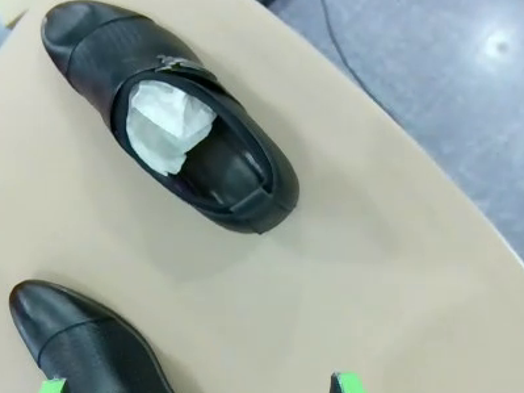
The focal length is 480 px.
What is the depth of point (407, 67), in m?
1.08
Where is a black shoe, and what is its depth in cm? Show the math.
Position in the image: (237, 176)
Endpoints: (126, 150), (212, 74)
Size in pixels = √((212 − 126)² + (150 − 74)²) = 115 px
Physical size ≈ 7.8 cm
Depth = focal length × physical size / size in pixels = 480 × 7.8 / 115 = 32.6 cm
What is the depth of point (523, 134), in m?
1.00
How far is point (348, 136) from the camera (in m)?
0.35
